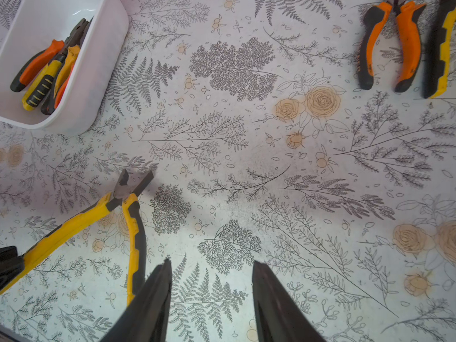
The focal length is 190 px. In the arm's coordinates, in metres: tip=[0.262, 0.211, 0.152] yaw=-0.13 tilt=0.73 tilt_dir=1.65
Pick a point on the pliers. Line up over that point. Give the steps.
Pliers: at (408, 12)
Spot straight below the gripper: (231, 243)
Gap right in the image ≈ 0.201 m
Gap up in the image ≈ 0.233 m
Image right, in the arm's axes = (cos(yaw), sin(yaw)) = (cos(-0.13), sin(-0.13)) = (0.992, -0.130)
Image up, in the arm's axes = (-sin(yaw), cos(yaw)) = (0.130, 0.992)
Move = gap right · image right + gap up · image up = 0.201 · (0.992, -0.130) + 0.233 · (0.130, 0.992) = (0.230, 0.205) m
Goal = tip + move = (0.262, 0.211) + (0.230, 0.205) = (0.492, 0.416) m
Distance to move = √(0.230² + 0.205²) = 0.308 m
Already lined up (within 0.02 m)? 0.308 ≥ 0.02, so no
